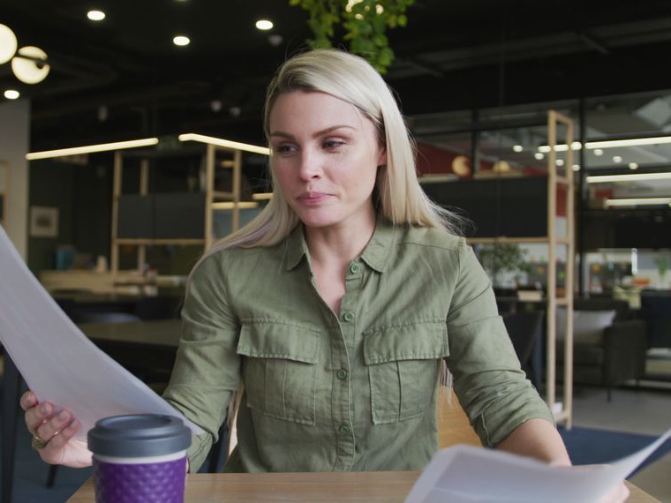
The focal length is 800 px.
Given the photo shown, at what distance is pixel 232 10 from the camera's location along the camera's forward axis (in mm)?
7923

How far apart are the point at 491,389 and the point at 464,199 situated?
5.63 meters

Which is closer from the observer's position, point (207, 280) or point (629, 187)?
point (207, 280)

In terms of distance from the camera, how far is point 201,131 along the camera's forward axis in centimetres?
1129

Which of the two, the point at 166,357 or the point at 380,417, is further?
the point at 166,357

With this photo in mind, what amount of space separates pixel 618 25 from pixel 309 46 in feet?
15.6

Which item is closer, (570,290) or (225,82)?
(570,290)

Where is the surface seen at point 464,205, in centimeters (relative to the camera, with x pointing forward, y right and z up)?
(693, 111, 40)

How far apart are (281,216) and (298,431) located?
0.43m

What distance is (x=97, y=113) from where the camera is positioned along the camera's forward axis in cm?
1204

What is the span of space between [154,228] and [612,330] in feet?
16.1

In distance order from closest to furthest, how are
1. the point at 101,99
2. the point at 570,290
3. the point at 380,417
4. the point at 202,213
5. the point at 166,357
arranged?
the point at 380,417
the point at 166,357
the point at 570,290
the point at 202,213
the point at 101,99

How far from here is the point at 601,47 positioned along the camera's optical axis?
8413 millimetres

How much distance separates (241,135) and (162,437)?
10817mm

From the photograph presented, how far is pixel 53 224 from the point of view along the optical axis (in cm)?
1483

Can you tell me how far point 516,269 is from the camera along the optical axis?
8949mm

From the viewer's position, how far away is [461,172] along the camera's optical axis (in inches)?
405

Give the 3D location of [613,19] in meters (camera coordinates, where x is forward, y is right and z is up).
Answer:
(7.21, 2.47, 2.06)

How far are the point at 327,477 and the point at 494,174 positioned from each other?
836 cm

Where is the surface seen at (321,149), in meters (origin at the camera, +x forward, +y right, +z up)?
(1.41, -0.02, 0.18)

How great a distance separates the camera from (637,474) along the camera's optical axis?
16.6ft

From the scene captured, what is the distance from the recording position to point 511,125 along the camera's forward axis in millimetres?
6030

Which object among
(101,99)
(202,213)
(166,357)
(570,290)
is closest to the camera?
(166,357)
